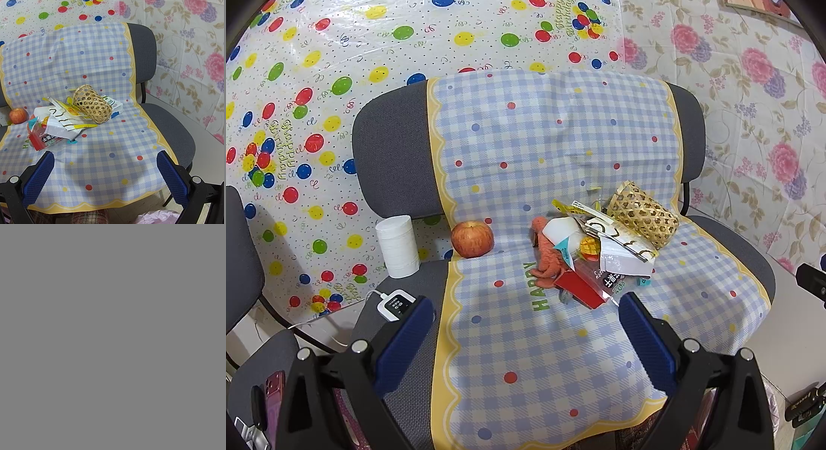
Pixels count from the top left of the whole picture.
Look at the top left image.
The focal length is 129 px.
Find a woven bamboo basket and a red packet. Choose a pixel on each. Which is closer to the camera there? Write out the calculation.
Woven bamboo basket: at (92, 105), depth ≈ 40.2 cm
Red packet: at (45, 139), depth ≈ 32.6 cm
Depths: 32.6 < 40.2
Answer: red packet
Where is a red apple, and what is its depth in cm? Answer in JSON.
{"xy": [18, 116], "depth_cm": 45.1}
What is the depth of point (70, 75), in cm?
47.5
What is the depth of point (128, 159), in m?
0.313
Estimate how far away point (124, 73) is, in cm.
50.3
